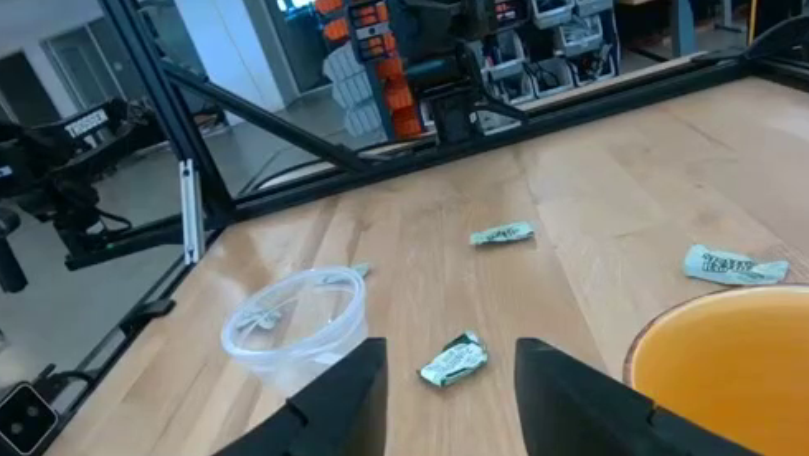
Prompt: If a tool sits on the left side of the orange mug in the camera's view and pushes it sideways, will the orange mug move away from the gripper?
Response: Yes

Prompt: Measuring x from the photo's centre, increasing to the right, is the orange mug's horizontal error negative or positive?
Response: Positive

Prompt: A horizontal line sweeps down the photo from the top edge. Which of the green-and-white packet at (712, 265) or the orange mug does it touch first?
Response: The green-and-white packet

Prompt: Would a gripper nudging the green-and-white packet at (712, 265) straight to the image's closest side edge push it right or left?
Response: Right

